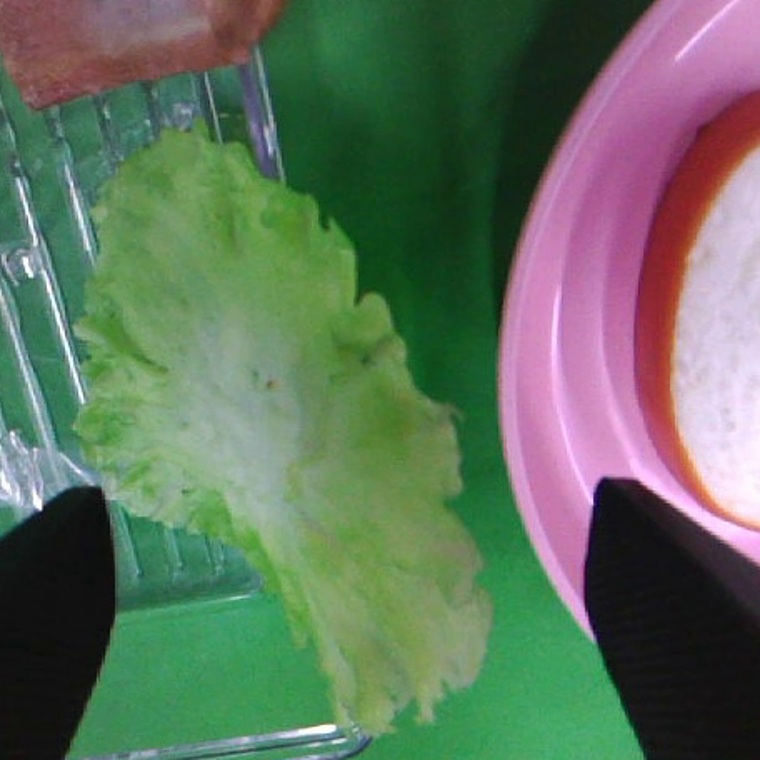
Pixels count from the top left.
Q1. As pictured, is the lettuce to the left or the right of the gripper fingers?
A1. left

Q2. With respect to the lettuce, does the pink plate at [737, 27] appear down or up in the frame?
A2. up

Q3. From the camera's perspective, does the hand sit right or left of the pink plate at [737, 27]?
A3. left

